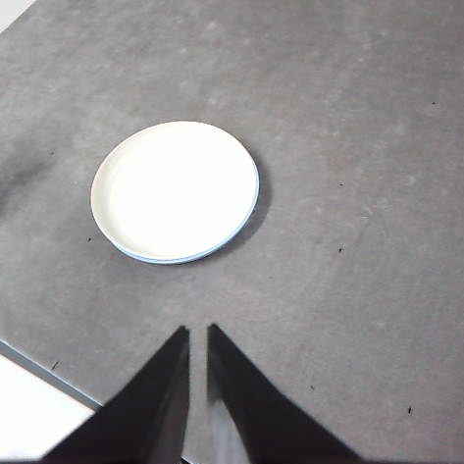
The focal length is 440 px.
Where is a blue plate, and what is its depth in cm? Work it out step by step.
Pixel: (241, 220)
Opposite edges: (117, 249), (231, 135)
Apparent span = √((231 − 117)² + (249 − 135)²) = 161 px
Physical span ≈ 19.9 cm
Distance = focal length × physical span / apparent span = 440 × 19.9 / 161 = 54.4 cm
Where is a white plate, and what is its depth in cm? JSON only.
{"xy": [174, 188], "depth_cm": 54.8}
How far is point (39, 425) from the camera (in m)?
0.446
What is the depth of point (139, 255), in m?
0.493
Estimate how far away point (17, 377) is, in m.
0.479
